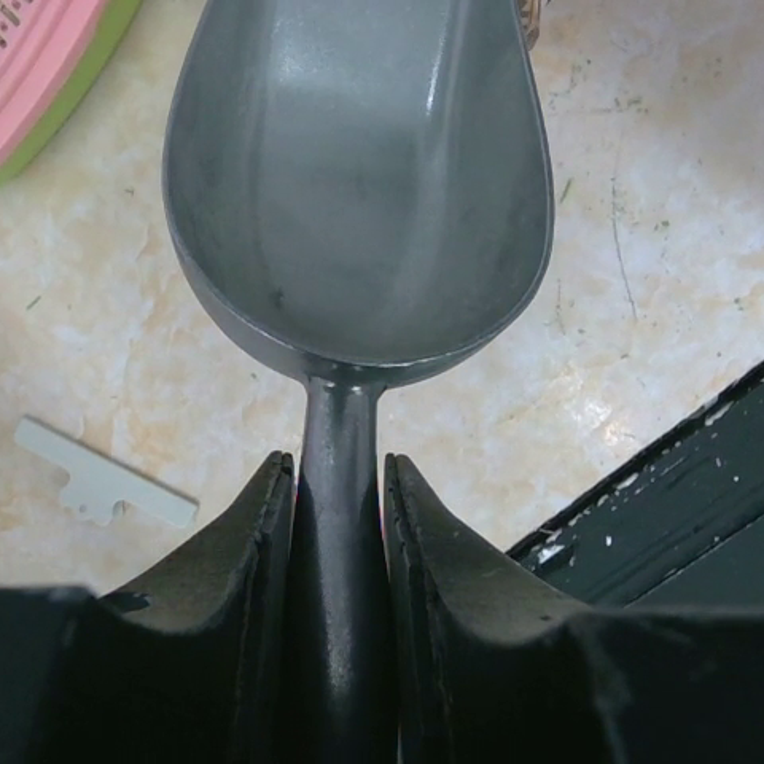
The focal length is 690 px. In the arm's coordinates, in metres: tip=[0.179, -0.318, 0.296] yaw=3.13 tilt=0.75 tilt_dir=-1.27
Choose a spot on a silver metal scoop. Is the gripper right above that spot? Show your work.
Silver metal scoop: at (357, 167)
Going straight down, the gripper lands at: (468, 341)
Error right in the picture ≈ -0.003 m
Error up in the picture ≈ 0.066 m
Picture right, in the arm's axes = (cos(yaw), sin(yaw)) = (cos(3.13), sin(3.13)) = (-1.000, 0.012)
Picture up, in the arm's axes = (-sin(yaw), cos(yaw)) = (-0.012, -1.000)
Move = error right × picture right + error up × picture up = -0.003 × (-1.000, 0.012) + 0.066 × (-0.012, -1.000) = (0.002, -0.066) m
Goal = tip + move = (0.179, -0.318) + (0.002, -0.066) = (0.181, -0.384) m
Distance to move = √(0.002² + (-0.066)²) = 0.066 m
Lined up (within 0.02 m)? 0.066 ≥ 0.02, so no
